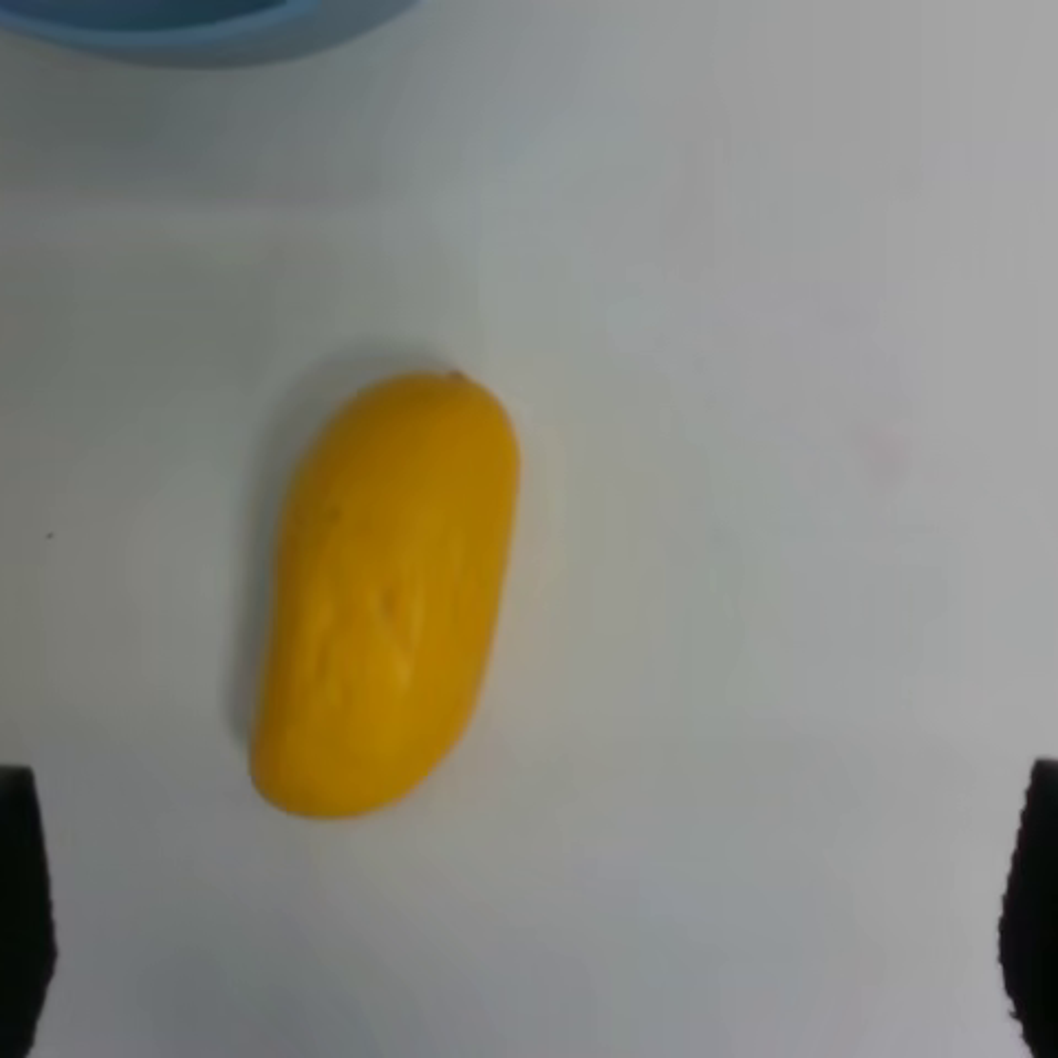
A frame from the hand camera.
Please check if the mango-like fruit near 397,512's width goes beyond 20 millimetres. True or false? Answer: true
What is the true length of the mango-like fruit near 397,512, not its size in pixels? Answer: Looks like 99 millimetres.
